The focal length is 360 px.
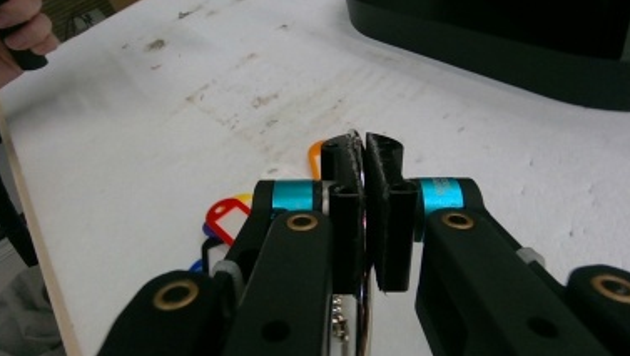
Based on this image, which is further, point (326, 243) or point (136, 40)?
point (136, 40)

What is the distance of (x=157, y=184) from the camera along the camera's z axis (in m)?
0.251

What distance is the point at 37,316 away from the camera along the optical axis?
1.045 ft

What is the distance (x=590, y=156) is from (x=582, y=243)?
5.1cm

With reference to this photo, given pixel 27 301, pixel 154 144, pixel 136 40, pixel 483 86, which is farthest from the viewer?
pixel 136 40

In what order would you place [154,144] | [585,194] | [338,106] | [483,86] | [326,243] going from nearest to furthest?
[326,243]
[585,194]
[483,86]
[338,106]
[154,144]

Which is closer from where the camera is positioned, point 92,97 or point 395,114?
point 395,114

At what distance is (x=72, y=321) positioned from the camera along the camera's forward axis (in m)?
0.195

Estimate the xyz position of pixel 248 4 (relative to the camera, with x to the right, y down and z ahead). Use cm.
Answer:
(-7.6, -20.0, 42.2)

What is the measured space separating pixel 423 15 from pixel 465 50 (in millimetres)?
88

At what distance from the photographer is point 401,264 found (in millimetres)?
89

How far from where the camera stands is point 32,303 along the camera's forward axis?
32.7cm

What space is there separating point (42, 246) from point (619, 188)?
0.330 metres

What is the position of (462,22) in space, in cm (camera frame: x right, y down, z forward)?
(11.4, -12.0, 27.8)

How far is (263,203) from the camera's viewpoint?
9.2 cm

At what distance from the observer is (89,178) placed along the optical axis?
278 mm

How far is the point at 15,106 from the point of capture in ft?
1.334

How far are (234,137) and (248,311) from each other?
217 millimetres

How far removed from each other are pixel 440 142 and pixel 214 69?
0.225 meters

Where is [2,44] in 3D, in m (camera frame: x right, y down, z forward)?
(-0.277, -0.119, 0.333)

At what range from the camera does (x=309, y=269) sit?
0.204ft

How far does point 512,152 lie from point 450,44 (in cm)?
9.1
